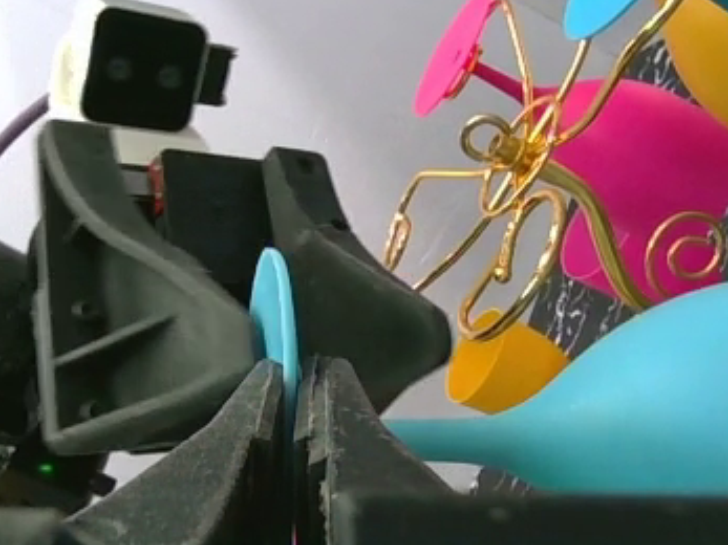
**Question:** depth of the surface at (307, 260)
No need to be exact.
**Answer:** From the viewpoint of this photo, the surface at (307, 260) is 26 cm away.

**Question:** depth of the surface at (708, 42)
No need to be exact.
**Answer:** From the viewpoint of this photo, the surface at (708, 42) is 37 cm away.

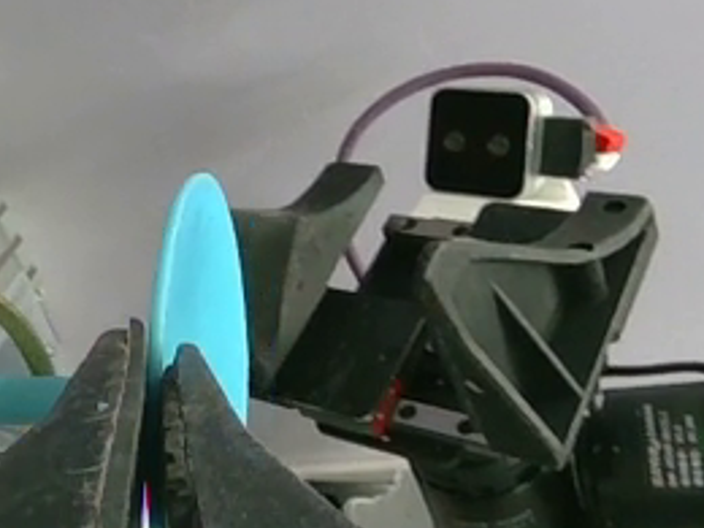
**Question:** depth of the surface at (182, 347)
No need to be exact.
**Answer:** From the viewpoint of this photo, the surface at (182, 347) is 13 cm away.

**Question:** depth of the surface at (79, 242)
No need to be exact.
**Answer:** From the viewpoint of this photo, the surface at (79, 242) is 78 cm away.

